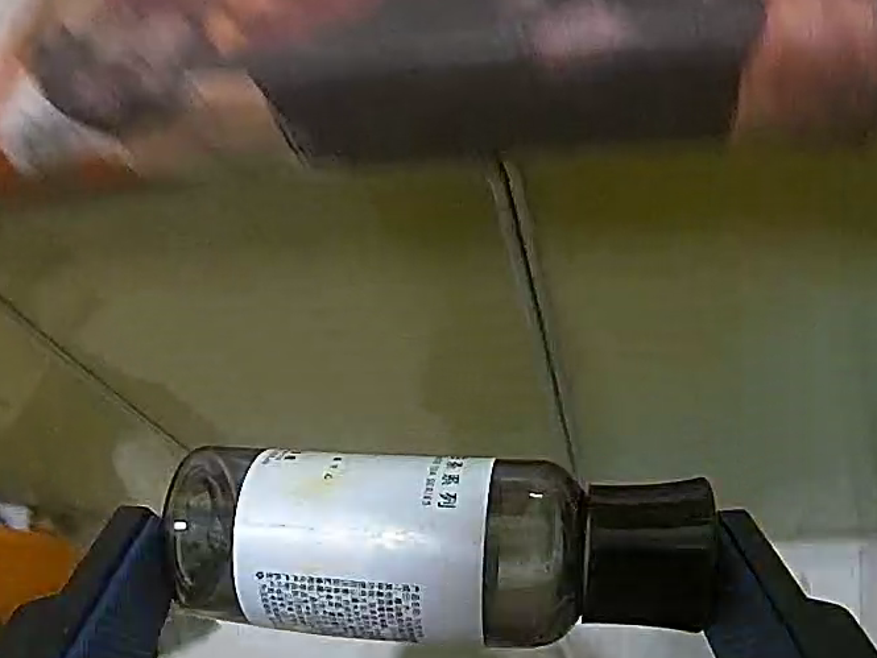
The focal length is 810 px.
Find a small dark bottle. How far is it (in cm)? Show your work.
Location: (364, 547)
Endpoints: (436, 641), (443, 457)
Size in the image = √((443 − 436)² + (641 − 457)²) = 184 px
Actual size ≈ 2.4 cm
Distance from the camera = focal length × actual size / size in the image = 810 × 2.4 / 184 = 10.6 cm
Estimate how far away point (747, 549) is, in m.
0.10
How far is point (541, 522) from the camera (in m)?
0.10
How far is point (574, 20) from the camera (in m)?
0.23
